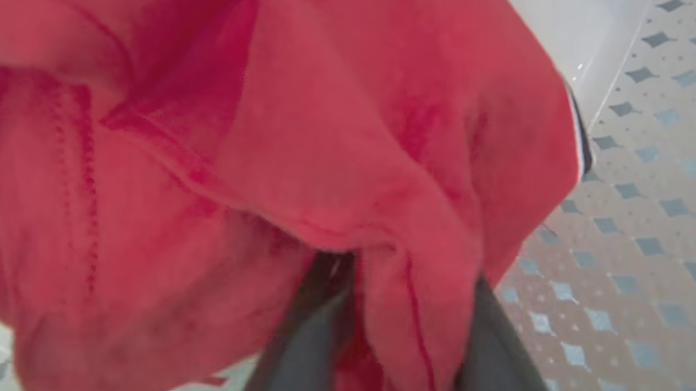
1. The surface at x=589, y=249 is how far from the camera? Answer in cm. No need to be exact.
11 cm.
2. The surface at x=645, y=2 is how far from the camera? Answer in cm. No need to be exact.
12 cm.
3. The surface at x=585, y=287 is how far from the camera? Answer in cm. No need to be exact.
11 cm.
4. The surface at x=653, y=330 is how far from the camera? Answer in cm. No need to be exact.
9 cm.
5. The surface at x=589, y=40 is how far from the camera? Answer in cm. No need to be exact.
13 cm.
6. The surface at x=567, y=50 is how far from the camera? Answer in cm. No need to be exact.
14 cm.
